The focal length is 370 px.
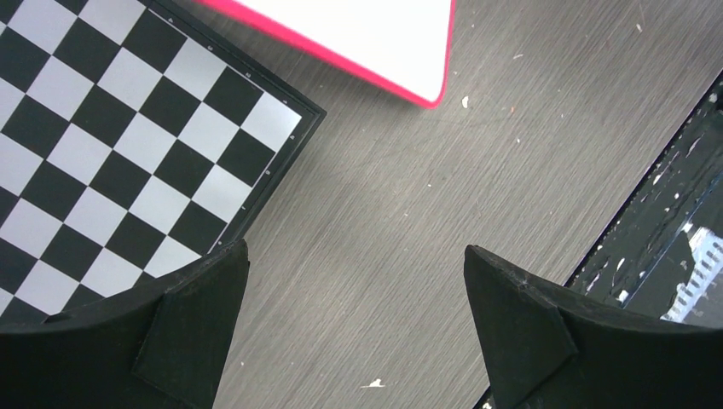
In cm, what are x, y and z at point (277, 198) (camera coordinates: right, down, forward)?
(-7.4, -0.8, 32.8)

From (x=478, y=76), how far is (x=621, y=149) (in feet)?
0.536

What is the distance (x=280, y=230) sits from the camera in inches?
13.03

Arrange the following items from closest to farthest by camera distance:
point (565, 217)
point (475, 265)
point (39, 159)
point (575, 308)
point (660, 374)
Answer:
point (660, 374) → point (575, 308) → point (475, 265) → point (39, 159) → point (565, 217)

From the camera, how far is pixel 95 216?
29.3cm

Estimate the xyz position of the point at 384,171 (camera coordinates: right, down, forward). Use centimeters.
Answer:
(2.1, -3.2, 33.6)

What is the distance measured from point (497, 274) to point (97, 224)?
0.311 meters

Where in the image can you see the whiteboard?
(375, 34)

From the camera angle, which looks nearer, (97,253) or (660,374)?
(660,374)

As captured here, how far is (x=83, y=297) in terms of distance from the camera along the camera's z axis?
0.981ft

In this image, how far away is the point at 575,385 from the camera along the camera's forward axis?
7.3 centimetres

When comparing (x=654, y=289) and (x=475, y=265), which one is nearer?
(x=475, y=265)

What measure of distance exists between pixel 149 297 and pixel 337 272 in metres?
0.258

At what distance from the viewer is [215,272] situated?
115 millimetres

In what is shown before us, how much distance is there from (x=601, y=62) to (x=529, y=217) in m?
0.163

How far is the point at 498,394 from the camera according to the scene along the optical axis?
11.3 cm

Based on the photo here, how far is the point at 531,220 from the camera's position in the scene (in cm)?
35.6

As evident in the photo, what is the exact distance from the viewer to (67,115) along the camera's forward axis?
284 mm
